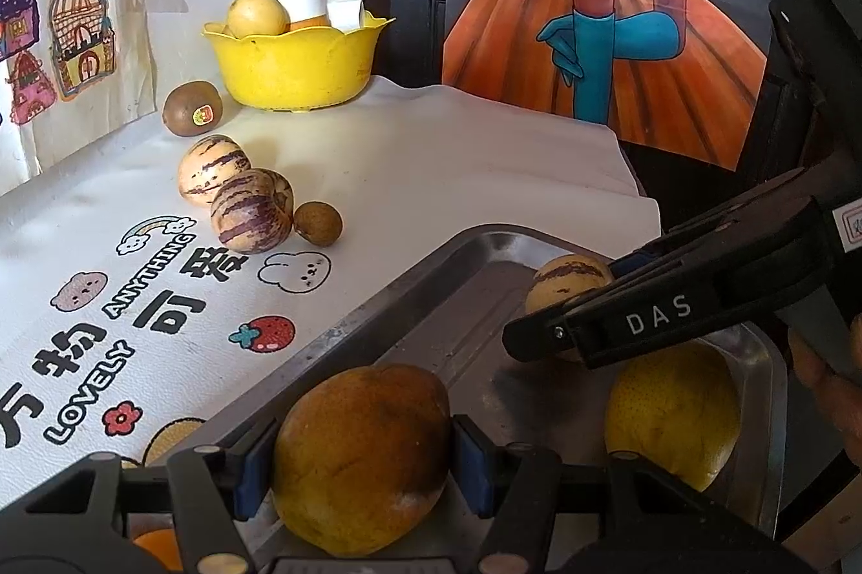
**Estimate the striped fruit at (252, 208)'s real width, not how big it looks in the image. Measure in m.**
About 0.047 meters.

**If I drew a straight line from the metal tray at (442, 316) to the plain orange-brown fruit at (360, 462), how long would it be? Measure in m.**
About 0.134 meters.

**depth of the striped fruit at (252, 208)
Measure in m.**
About 0.249 meters.

**What's the camera's distance to the metal tray at (442, 316)? Measure in m.**
About 0.238 meters.

